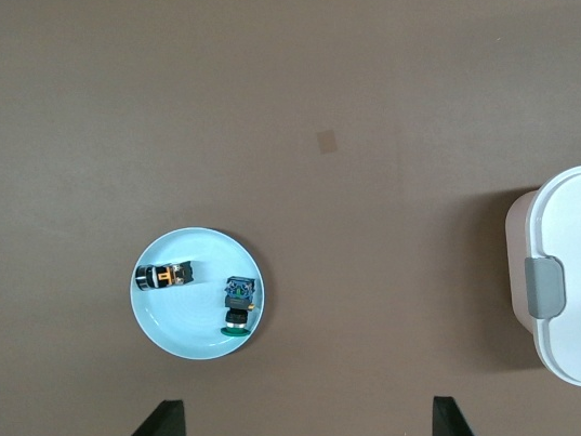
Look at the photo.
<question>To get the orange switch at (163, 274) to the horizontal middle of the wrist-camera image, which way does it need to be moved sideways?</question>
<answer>right</answer>
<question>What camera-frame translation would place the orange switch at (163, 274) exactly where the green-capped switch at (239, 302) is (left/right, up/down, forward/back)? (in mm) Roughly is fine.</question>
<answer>right 97 / down 39 / forward 13</answer>
